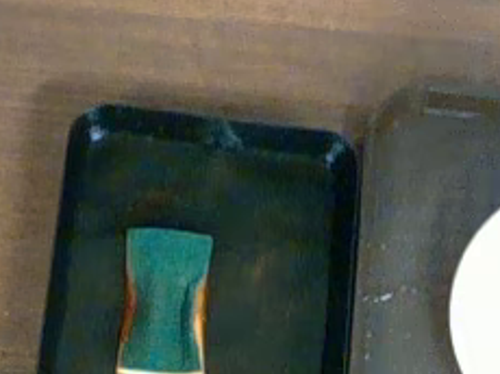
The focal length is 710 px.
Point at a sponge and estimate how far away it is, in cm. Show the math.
Location: (168, 253)
Endpoints: (126, 302), (202, 307)
Size in pixels = √((202 − 126)² + (307 − 302)²) = 76 px
Real size ≈ 4.9 cm
Depth = focal length × real size ÷ size in pixels = 710 × 4.9 ÷ 76 = 45.8 cm
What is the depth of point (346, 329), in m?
0.46
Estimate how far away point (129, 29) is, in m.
0.51
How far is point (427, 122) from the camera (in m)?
0.51
